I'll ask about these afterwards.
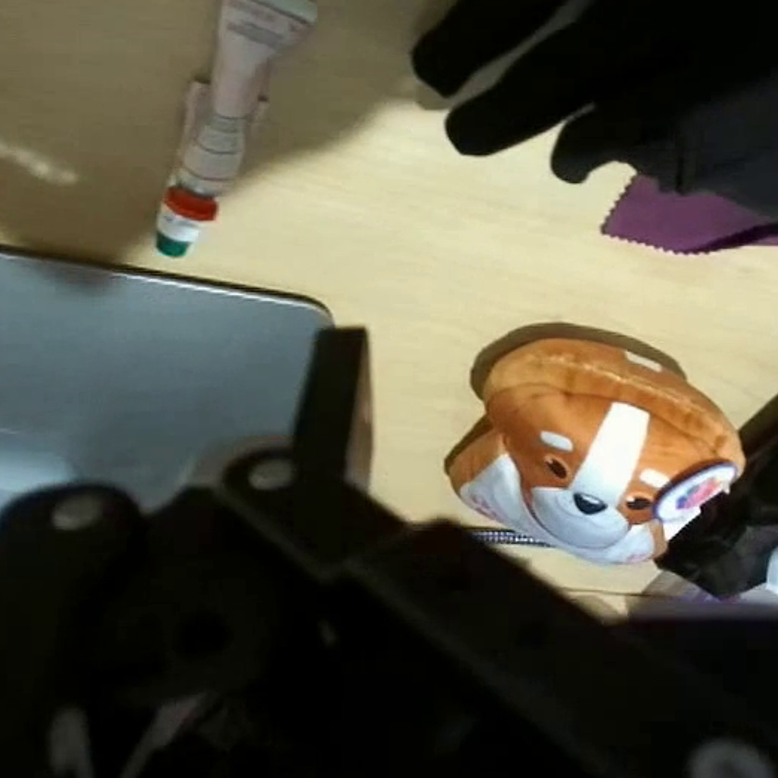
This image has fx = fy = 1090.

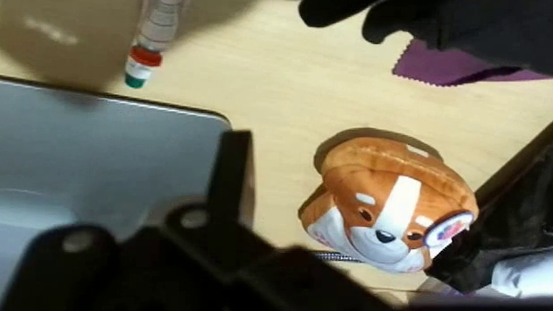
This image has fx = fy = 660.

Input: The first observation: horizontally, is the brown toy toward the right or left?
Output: Right.
